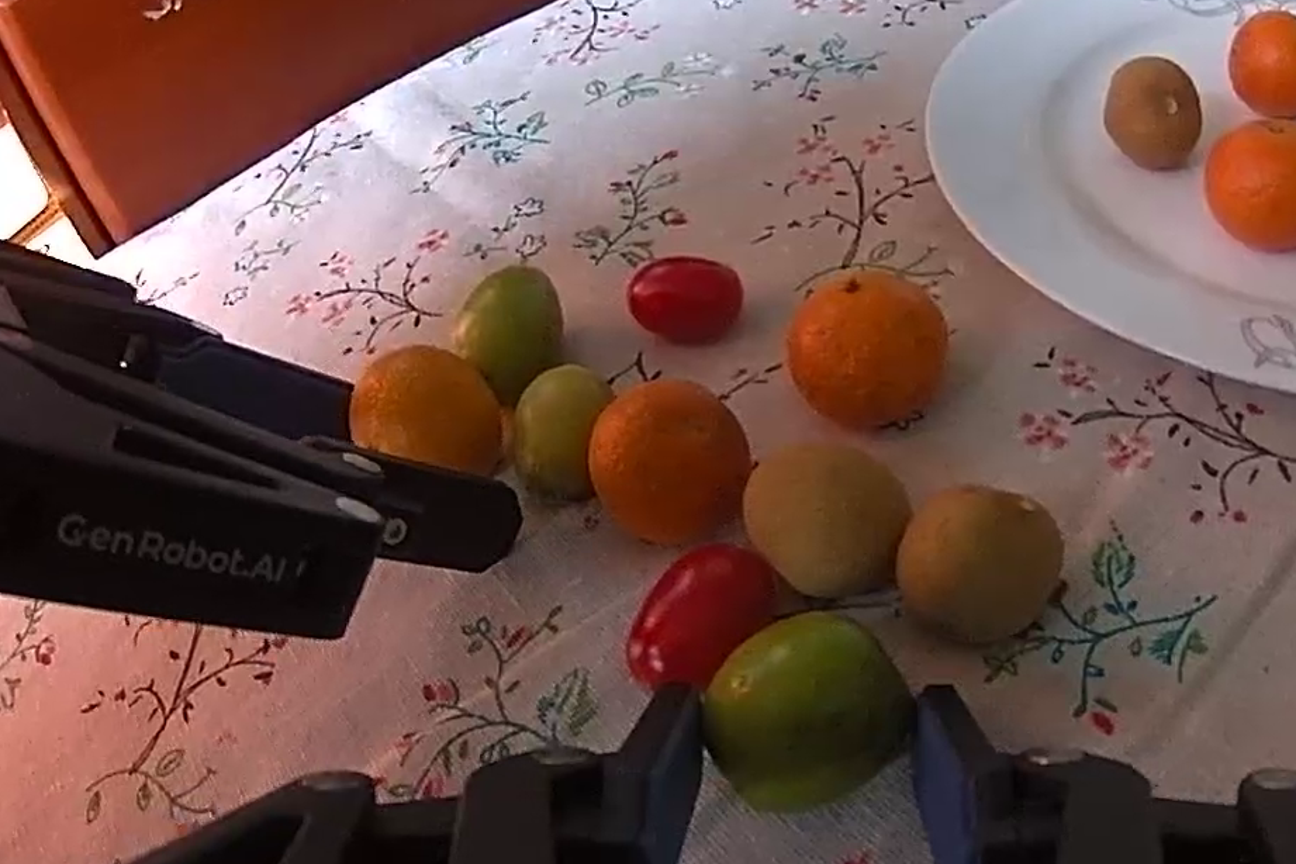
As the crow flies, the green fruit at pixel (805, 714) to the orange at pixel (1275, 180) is 6.4 inches.
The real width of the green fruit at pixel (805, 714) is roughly 1.1 inches.
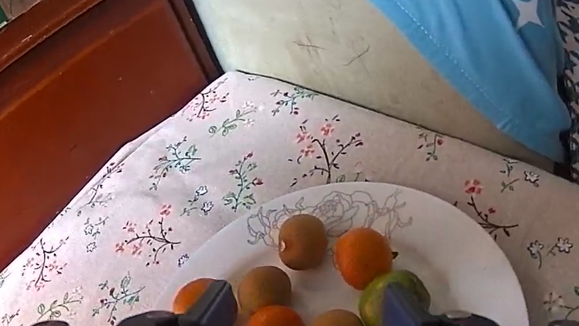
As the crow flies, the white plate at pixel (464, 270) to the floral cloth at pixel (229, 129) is 9.4 inches.
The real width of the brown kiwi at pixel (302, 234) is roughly 1.0 inches.
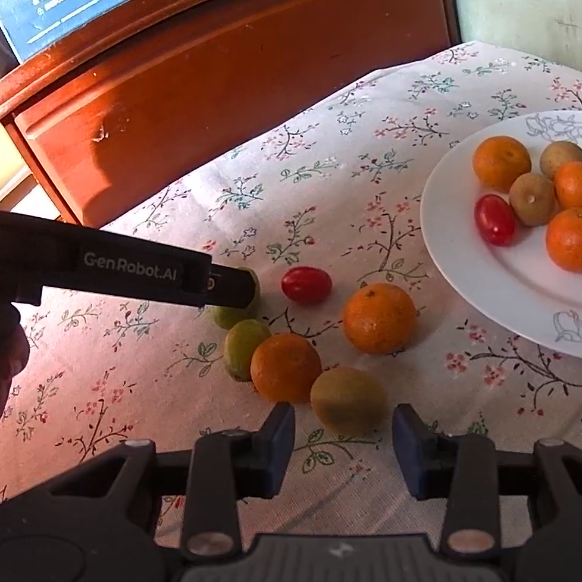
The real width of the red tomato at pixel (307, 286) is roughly 1.1 inches.
